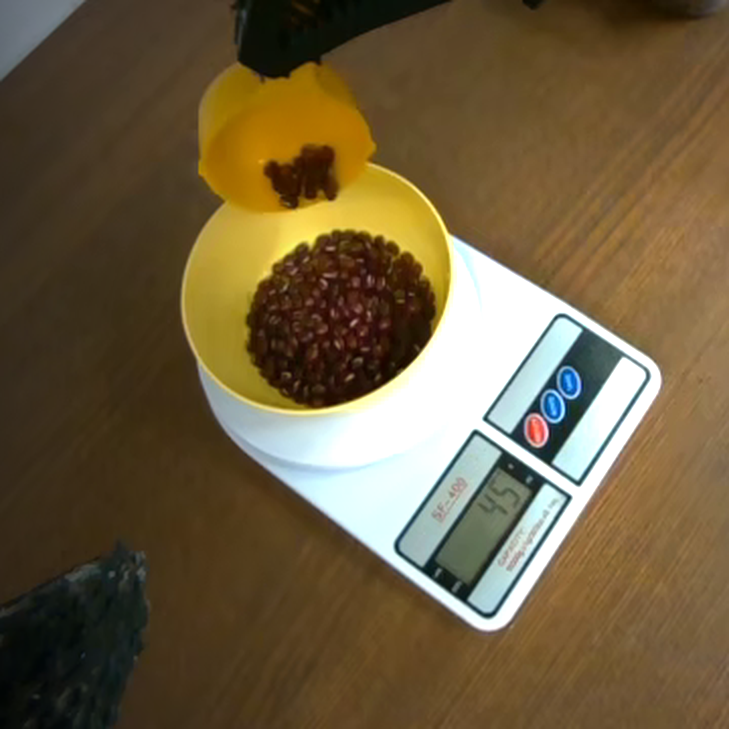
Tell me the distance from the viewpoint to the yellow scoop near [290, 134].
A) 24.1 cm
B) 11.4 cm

A

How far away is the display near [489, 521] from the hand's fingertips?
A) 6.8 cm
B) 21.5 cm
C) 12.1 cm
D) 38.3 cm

B

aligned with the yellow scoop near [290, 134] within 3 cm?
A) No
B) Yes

A

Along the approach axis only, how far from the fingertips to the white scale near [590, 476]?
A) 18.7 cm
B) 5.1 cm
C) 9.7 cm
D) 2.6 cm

A

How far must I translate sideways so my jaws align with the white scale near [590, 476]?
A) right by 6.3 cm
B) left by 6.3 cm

A

